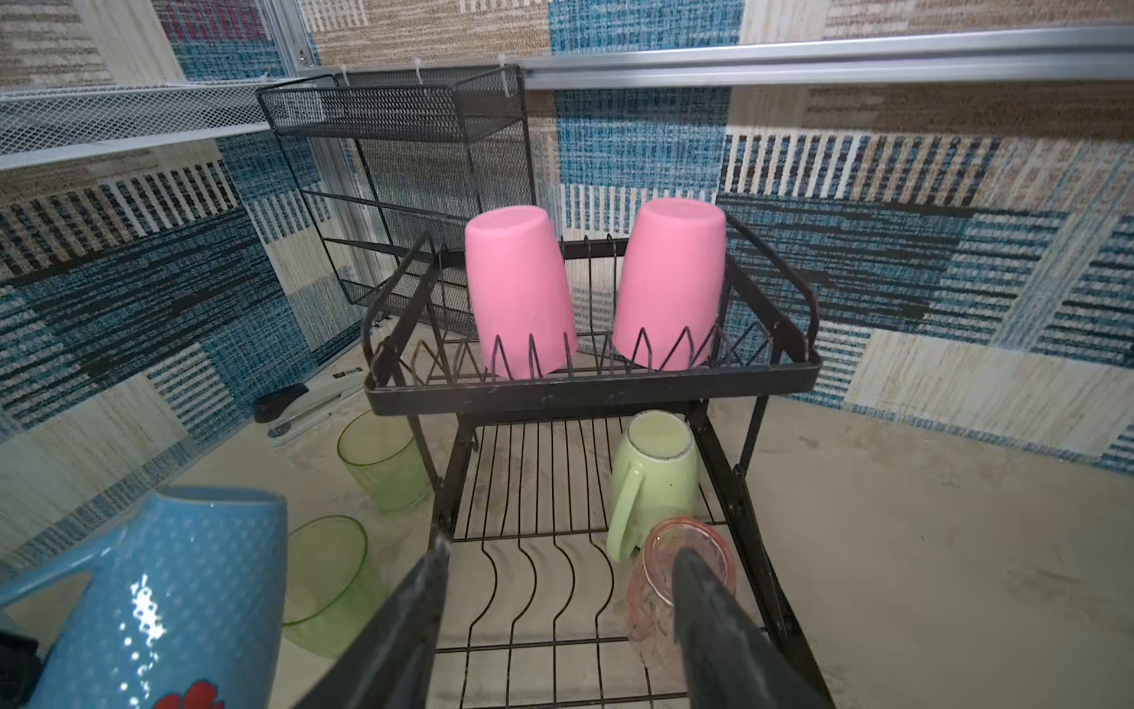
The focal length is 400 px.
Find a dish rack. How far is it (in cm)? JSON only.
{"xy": [529, 641], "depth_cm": 33.8}
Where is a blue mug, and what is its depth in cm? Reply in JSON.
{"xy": [171, 631], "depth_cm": 15.5}
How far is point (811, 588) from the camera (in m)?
0.369
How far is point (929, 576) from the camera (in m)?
0.373
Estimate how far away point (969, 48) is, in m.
0.303
